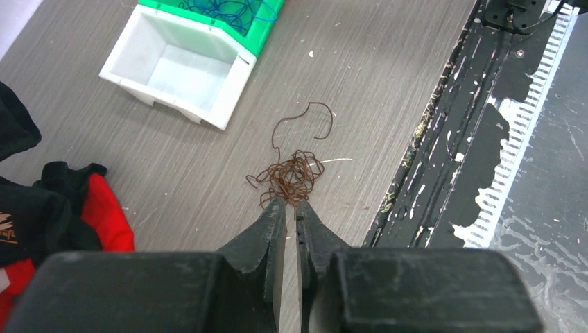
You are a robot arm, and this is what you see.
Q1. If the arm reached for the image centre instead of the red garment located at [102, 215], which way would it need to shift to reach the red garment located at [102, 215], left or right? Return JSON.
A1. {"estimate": "left"}

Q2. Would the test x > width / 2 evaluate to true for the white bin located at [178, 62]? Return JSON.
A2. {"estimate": "no"}

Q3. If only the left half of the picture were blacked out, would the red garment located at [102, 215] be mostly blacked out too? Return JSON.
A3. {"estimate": "yes"}

